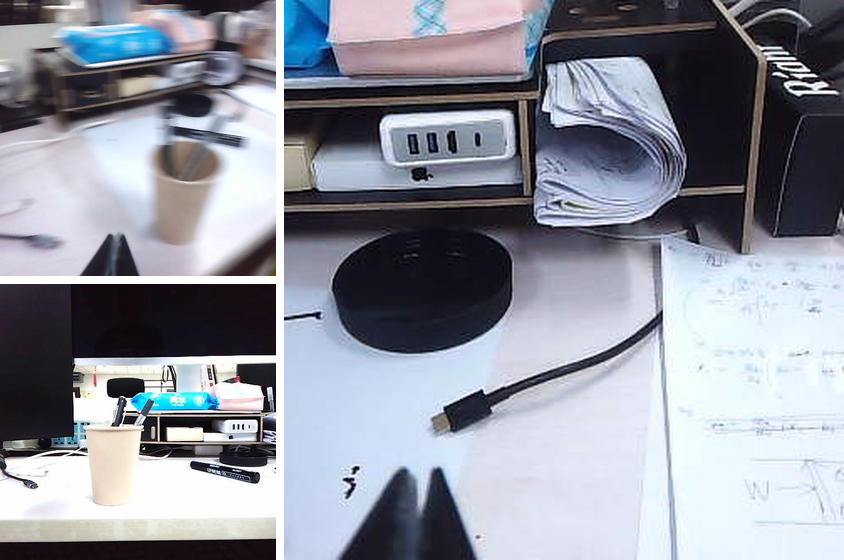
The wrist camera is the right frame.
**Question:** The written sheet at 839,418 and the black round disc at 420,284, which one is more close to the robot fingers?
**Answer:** The written sheet sits closer.

